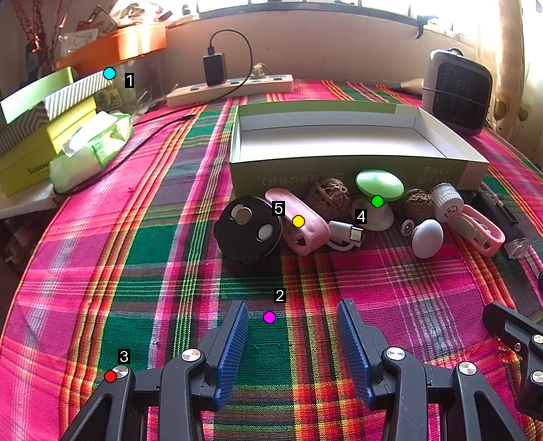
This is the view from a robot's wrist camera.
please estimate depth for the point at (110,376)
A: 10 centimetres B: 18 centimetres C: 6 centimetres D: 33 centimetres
C
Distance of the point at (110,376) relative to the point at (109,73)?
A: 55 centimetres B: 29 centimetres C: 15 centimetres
A
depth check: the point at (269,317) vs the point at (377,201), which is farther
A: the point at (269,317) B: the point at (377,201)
B
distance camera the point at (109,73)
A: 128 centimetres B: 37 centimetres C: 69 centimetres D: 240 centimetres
B
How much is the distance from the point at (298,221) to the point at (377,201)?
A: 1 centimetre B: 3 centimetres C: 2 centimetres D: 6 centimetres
D
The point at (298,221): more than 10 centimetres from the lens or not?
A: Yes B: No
A
